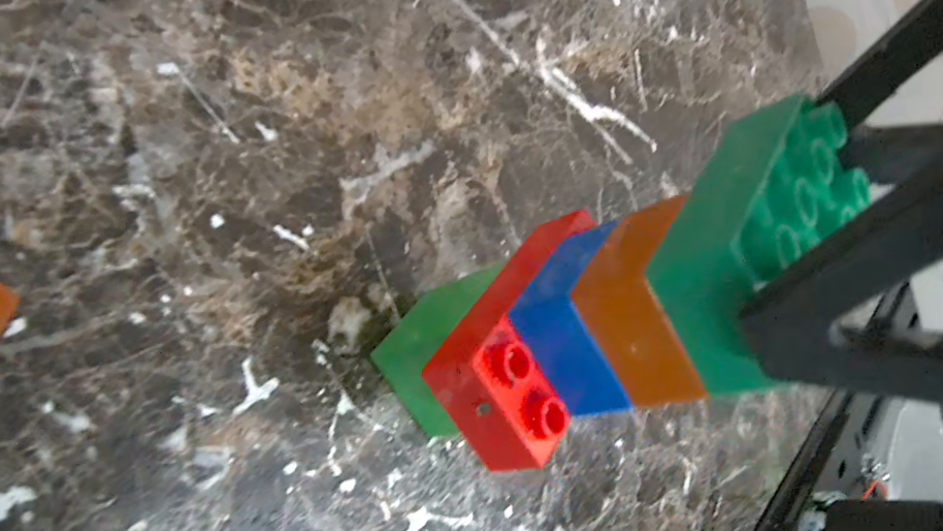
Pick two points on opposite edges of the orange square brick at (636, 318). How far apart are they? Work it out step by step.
Physical size ≈ 4.1 cm
Endpoints: (625, 218), (646, 407)
Size in the image = √((646 − 625)² + (407 − 218)²) = 190 px
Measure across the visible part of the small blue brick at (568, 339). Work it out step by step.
Physical size ≈ 3.9 cm
Endpoints: (560, 247), (575, 415)
Size in the image = √((575 − 560)² + (415 − 247)²) = 169 px
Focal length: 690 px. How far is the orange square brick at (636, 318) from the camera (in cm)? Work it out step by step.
Depth = focal length × physical size ÷ size in the image = 690 × 4.1 ÷ 190 = 14.9 cm
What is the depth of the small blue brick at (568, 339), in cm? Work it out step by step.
Depth = focal length × physical size ÷ size in the image = 690 × 3.9 ÷ 169 = 15.9 cm
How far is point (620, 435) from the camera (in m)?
0.29
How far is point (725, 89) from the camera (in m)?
0.40
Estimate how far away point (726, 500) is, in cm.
34.5
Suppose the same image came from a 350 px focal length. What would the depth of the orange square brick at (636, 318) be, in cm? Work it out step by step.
Depth = focal length × physical size ÷ size in the image = 350 × 4.1 ÷ 190 = 7.6 cm
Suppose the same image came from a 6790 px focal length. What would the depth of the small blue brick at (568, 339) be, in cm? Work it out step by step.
Depth = focal length × physical size ÷ size in the image = 6790 × 3.9 ÷ 169 = 156.7 cm
